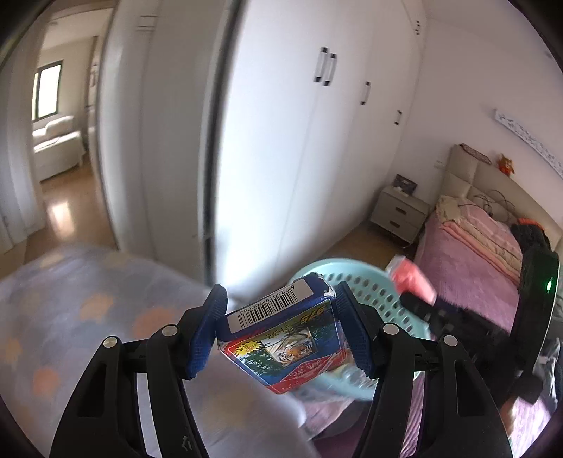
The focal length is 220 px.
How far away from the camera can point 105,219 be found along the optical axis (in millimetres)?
807

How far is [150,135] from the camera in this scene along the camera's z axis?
0.623 m

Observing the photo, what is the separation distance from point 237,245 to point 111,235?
2.513ft

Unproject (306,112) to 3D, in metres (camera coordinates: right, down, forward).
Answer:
(0.073, -0.354, 0.566)

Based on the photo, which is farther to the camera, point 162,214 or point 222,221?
point 162,214

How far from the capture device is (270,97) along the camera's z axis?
0.428 m

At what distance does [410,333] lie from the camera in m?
0.310

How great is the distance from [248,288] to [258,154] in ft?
1.763

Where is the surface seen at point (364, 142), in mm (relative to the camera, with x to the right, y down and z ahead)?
(452, -494, 1057)

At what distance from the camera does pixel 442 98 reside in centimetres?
129.7

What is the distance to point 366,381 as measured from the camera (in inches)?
9.72

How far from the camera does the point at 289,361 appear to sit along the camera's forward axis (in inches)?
3.82

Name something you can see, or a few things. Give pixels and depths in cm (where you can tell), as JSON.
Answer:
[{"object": "pale patterned blanket", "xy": [88, 310]}, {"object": "light teal perforated basket", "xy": [380, 292], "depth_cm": 39.3}]

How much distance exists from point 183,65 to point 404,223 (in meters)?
1.931

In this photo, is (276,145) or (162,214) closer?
(276,145)

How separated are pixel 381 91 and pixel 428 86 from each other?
1.147m

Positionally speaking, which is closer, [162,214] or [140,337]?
[140,337]

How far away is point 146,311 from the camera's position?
8.25 inches
